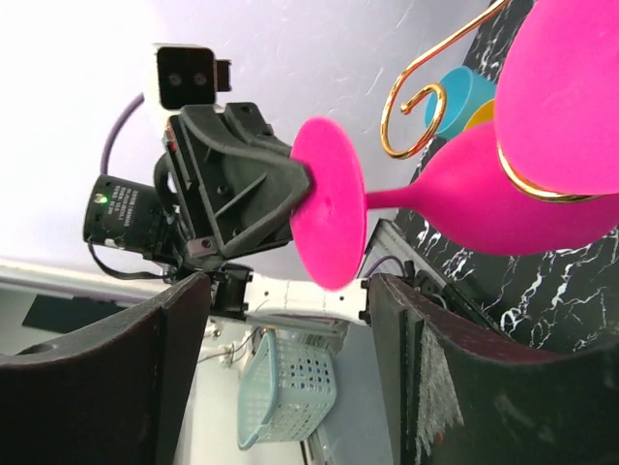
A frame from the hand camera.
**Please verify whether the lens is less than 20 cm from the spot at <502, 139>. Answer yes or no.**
yes

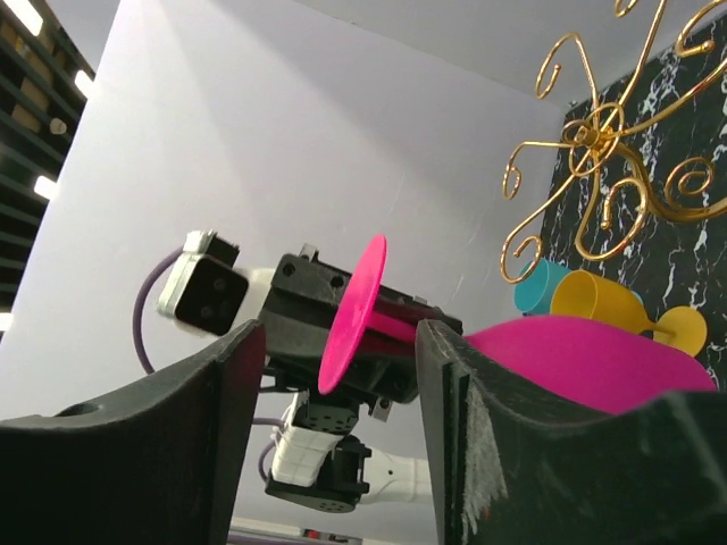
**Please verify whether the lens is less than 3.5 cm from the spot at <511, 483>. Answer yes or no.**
no

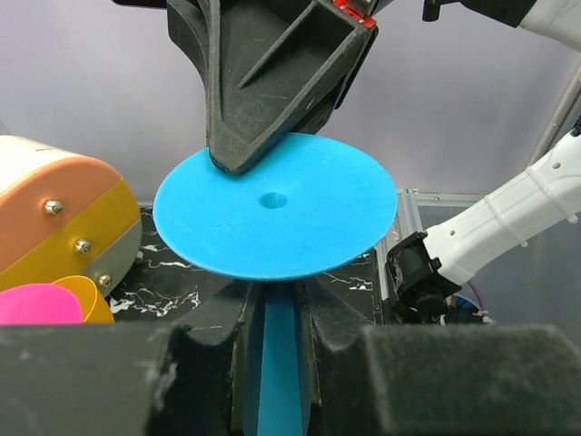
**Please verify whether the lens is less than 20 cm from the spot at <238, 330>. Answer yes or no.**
yes

